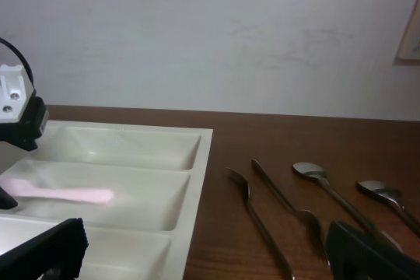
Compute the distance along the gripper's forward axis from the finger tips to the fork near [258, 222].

17.4 centimeters.

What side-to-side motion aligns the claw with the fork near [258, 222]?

6.9 centimeters right.

